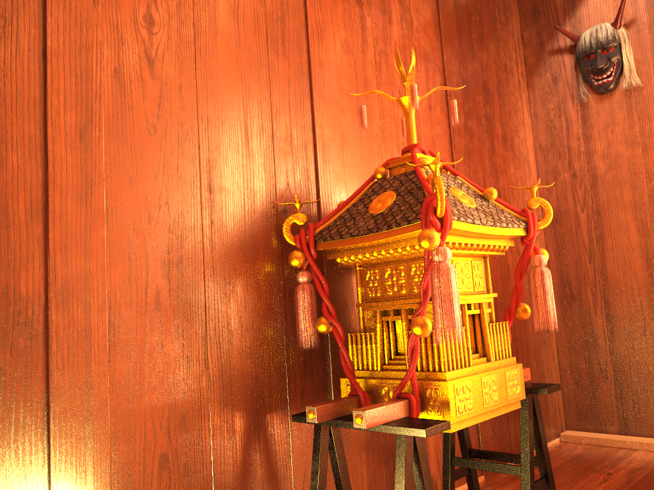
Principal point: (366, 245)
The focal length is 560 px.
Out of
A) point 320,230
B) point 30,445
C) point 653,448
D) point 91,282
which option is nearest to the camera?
point 30,445

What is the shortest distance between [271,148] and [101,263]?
0.63m

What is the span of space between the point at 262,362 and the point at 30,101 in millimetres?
864

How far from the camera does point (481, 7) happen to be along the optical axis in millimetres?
2853

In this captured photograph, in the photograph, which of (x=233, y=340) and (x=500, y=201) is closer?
(x=233, y=340)

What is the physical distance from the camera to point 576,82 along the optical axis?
2932 millimetres

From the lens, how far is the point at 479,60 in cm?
276

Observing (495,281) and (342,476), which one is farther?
(495,281)

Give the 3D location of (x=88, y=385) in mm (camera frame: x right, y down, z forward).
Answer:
(-612, 310, 1242)

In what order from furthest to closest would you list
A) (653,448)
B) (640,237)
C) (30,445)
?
(640,237), (653,448), (30,445)

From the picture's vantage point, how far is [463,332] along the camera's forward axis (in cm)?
150

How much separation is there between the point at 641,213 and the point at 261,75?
193 centimetres

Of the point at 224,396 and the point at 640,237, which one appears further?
the point at 640,237

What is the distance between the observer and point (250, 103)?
1.69 m

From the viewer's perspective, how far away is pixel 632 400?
269 cm

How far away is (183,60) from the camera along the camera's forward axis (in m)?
1.54

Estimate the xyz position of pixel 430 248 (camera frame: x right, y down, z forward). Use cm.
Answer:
(15, 1, 131)

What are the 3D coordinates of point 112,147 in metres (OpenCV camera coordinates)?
(-0.61, -0.24, 1.36)

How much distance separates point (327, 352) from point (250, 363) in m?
0.29

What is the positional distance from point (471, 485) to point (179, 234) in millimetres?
1307

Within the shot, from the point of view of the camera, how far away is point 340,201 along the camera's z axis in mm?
1725

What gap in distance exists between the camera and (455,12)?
104 inches

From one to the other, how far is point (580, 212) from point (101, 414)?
95.0 inches
